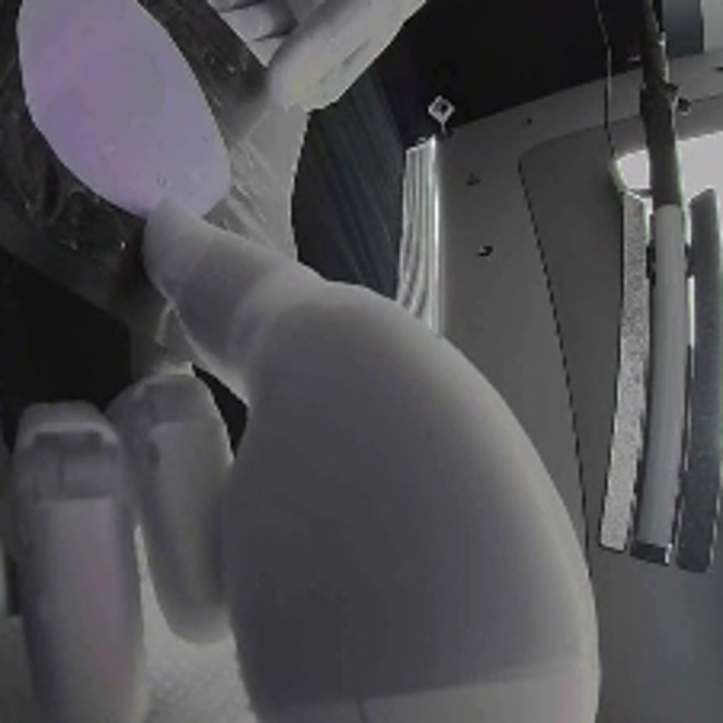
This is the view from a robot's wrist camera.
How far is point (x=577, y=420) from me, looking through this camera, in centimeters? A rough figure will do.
approx. 152 cm

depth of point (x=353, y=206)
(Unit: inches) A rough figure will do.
approx. 74 in

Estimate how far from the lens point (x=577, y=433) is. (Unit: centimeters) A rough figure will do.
approx. 150 cm

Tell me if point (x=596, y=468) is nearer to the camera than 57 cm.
no

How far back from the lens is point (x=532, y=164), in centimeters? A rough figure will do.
approx. 235 cm

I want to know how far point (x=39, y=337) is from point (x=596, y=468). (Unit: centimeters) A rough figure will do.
approx. 160 cm

